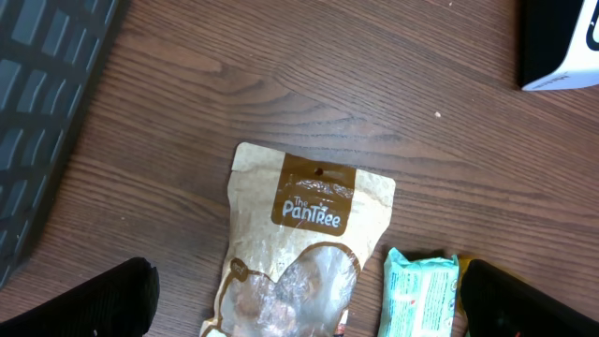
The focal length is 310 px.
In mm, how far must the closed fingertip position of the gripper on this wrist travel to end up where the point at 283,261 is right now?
175

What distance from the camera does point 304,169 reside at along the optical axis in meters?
0.278

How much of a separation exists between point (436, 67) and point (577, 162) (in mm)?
197

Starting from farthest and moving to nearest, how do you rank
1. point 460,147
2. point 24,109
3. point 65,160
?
point 460,147 > point 65,160 > point 24,109

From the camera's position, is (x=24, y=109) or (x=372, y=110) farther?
(x=372, y=110)

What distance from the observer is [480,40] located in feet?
1.016

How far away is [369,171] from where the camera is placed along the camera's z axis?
0.305 metres

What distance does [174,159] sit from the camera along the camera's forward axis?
0.280 metres

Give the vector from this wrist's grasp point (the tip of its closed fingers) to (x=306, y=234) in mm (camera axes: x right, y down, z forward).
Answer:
(6, 24, 173)

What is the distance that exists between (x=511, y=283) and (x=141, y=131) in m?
0.287

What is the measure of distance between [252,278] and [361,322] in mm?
135

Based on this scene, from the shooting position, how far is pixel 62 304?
65 millimetres

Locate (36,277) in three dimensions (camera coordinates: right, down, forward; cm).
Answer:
(-24.0, 9.8, 27.2)

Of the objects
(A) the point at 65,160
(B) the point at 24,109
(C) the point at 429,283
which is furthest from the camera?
(C) the point at 429,283

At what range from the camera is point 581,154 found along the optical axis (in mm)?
334

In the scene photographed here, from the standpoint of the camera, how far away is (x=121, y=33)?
0.875ft

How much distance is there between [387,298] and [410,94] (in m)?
0.204

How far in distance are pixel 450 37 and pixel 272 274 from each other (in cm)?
28.9

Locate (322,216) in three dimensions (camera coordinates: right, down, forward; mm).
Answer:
(19, 42, 271)

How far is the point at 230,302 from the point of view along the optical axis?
0.271 m

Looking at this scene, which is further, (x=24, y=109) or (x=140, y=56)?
(x=140, y=56)

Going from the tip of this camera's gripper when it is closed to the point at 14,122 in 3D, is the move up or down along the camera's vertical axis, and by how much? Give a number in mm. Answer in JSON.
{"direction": "up", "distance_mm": 60}

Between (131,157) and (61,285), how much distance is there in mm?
134

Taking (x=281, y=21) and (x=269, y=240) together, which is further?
(x=281, y=21)

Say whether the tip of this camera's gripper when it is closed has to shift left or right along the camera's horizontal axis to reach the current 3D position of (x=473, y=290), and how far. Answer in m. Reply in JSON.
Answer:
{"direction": "right", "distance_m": 0.051}

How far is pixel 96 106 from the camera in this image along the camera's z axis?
0.268 metres

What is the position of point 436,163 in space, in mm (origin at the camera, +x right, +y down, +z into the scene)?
(140, -6, 313)
